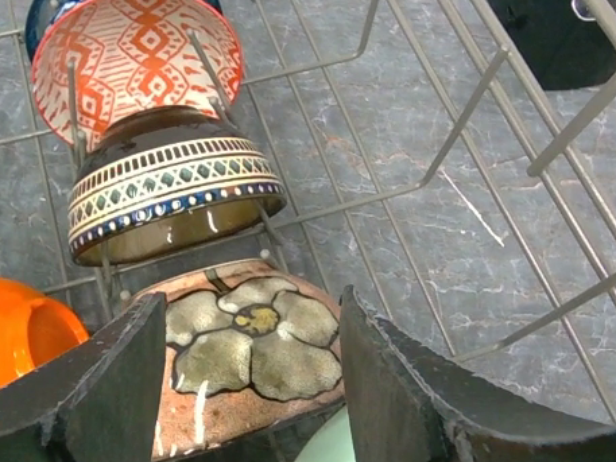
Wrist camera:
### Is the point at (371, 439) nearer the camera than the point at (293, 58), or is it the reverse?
point at (371, 439)

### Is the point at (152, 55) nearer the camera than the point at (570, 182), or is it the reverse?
point at (152, 55)

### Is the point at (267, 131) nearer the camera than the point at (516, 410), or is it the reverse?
point at (516, 410)

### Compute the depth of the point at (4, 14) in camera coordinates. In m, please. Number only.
0.445

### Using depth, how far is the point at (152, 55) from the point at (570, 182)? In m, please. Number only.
0.300

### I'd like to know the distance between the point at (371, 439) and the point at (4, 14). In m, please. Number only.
0.471

